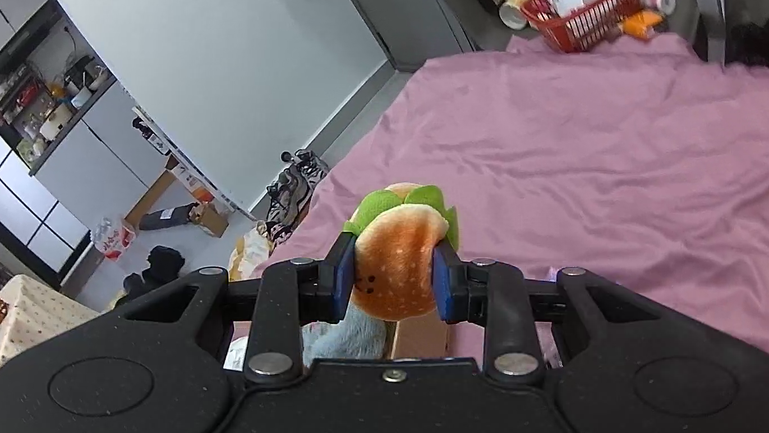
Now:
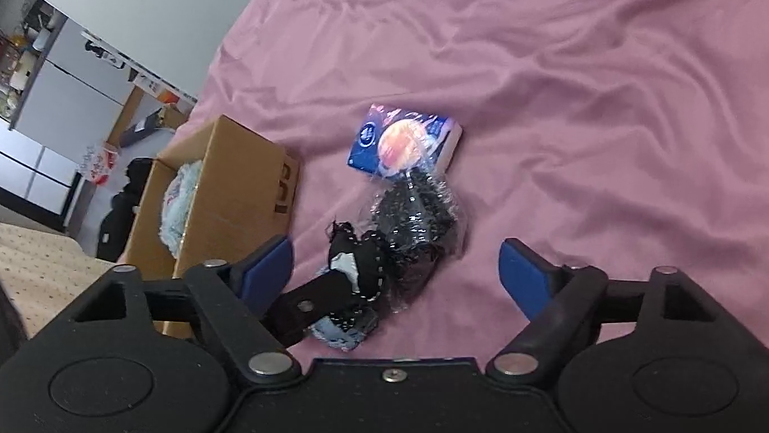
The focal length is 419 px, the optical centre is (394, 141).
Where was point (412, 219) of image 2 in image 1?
hidden
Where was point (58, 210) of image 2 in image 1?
[56, 268]
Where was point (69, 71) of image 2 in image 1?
[101, 137]
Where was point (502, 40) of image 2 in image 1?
[651, 225]
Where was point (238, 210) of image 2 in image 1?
[424, 348]
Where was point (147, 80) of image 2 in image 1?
[186, 172]
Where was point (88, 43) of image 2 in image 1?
[138, 120]
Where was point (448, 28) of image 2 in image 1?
[598, 208]
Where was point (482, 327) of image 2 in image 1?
hidden
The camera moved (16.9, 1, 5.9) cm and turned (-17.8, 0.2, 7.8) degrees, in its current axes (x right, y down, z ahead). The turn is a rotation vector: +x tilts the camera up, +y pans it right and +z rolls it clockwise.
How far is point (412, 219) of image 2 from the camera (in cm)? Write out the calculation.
Match in image 1: hidden, so can't triangulate
Depth ≈ 24.1 cm
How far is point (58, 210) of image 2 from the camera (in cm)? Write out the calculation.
Match in image 1: (56, 268)
Lens distortion: too large to triangulate
Depth ≈ 246.2 cm
